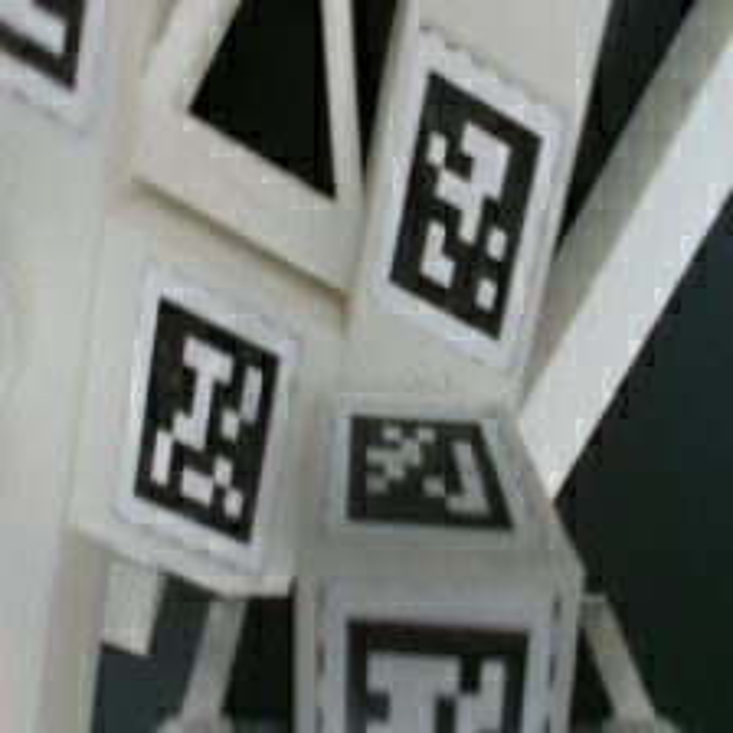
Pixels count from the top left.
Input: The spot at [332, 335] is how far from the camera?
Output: That's 8.8 cm.
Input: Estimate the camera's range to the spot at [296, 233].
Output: It's roughly 9.2 cm from the lens.
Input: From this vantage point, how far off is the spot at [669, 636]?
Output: Looks like 18.4 cm.
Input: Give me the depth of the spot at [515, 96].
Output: It's about 8.5 cm away.
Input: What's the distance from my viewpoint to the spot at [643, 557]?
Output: I'd estimate 17.9 cm.
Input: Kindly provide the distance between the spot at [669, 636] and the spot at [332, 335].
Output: Approximately 15.8 cm.
